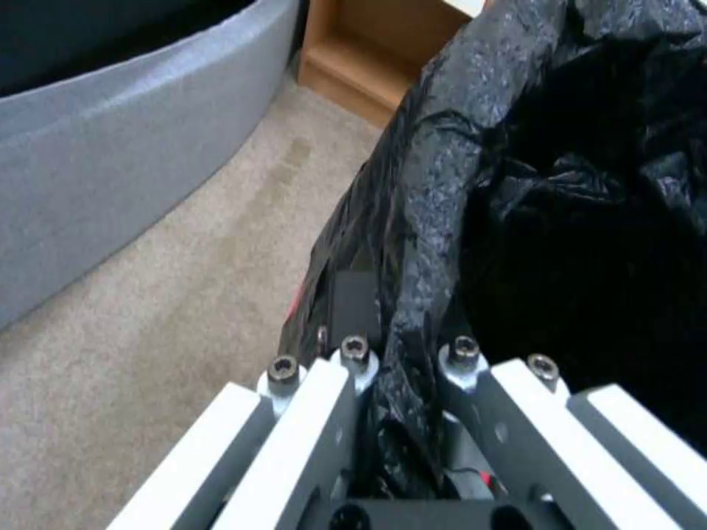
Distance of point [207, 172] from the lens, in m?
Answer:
Roughly 0.635 m.
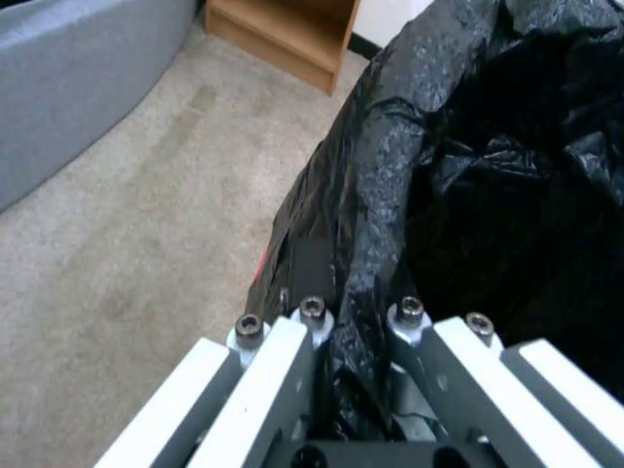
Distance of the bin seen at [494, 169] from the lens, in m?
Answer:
Roughly 0.193 m.
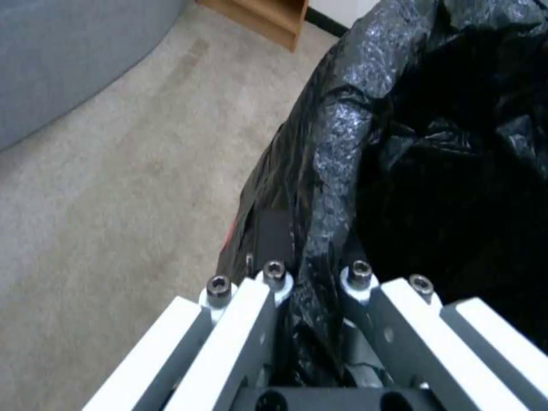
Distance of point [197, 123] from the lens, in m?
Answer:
Roughly 0.697 m.
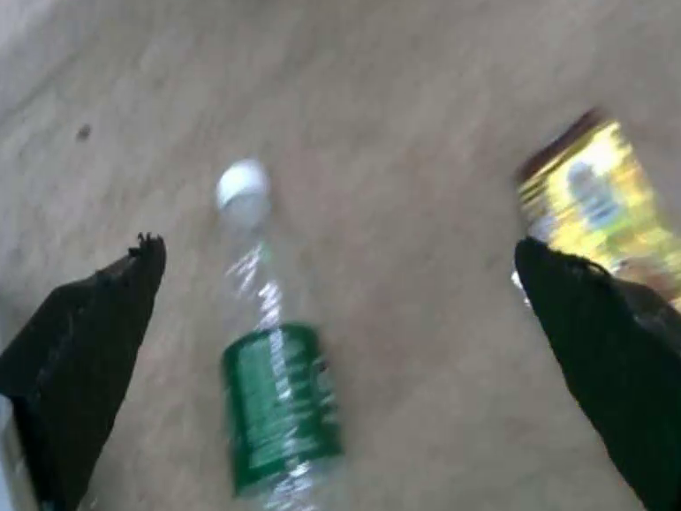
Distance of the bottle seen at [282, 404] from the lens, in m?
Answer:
Roughly 0.209 m.
